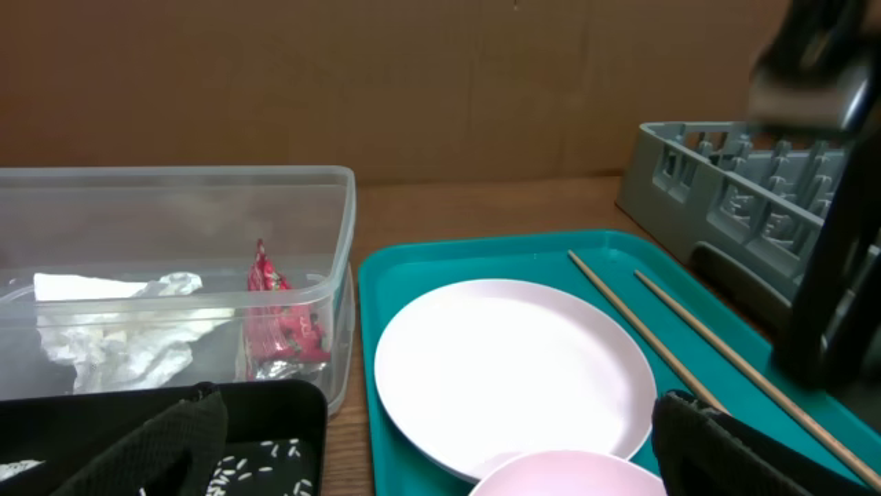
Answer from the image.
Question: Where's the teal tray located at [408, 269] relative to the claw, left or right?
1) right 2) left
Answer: 2) left

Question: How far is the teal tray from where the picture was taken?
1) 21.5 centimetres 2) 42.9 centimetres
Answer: 2) 42.9 centimetres

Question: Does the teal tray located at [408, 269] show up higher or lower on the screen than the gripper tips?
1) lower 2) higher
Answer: 2) higher

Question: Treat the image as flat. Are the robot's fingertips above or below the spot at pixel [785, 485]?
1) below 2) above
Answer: 2) above

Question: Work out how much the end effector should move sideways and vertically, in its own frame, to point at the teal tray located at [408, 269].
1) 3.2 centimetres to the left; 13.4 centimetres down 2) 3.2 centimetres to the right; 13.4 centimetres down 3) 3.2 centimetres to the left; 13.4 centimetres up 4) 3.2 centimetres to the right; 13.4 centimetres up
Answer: 1) 3.2 centimetres to the left; 13.4 centimetres down

